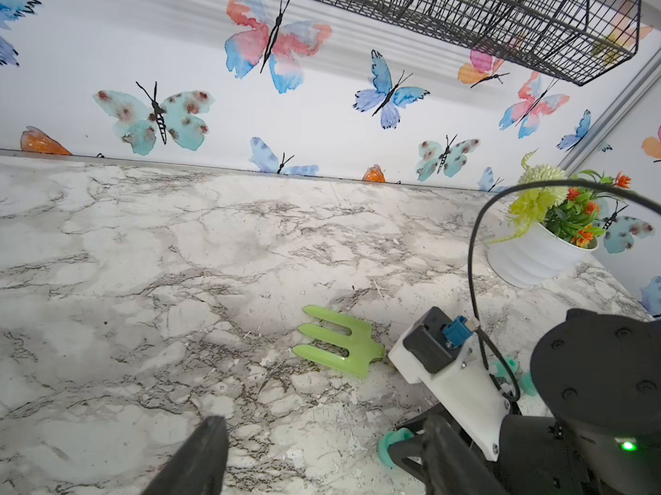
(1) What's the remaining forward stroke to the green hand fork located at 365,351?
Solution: About 22.0 centimetres
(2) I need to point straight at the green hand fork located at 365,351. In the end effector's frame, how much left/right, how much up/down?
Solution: Right: 5.2 centimetres; down: 18.3 centimetres
